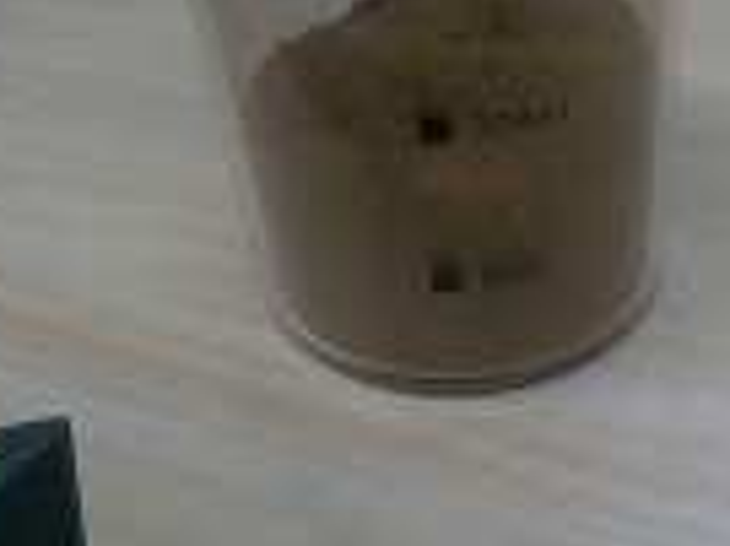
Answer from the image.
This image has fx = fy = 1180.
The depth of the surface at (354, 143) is 160 mm.
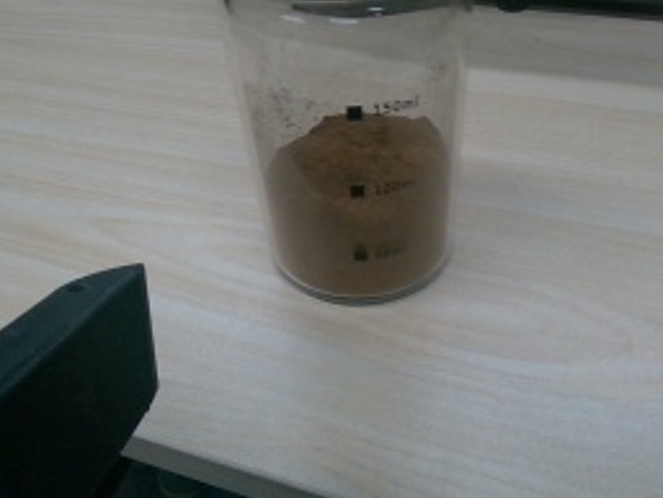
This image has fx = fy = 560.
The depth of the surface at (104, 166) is 273 mm.
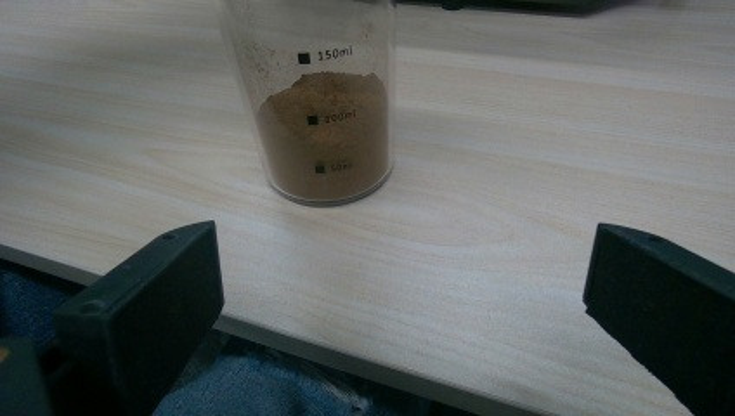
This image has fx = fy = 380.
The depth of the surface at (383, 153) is 184 mm.
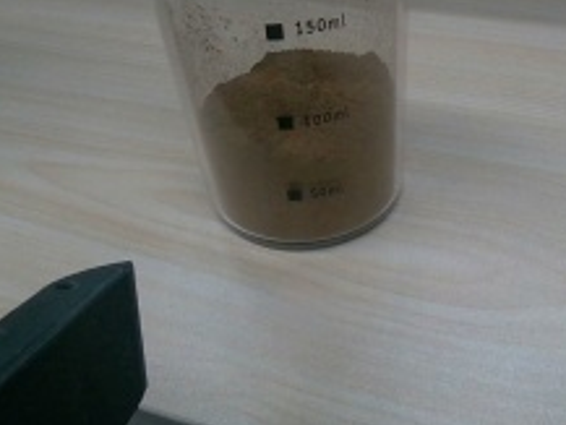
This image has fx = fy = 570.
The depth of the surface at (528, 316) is 157 mm.
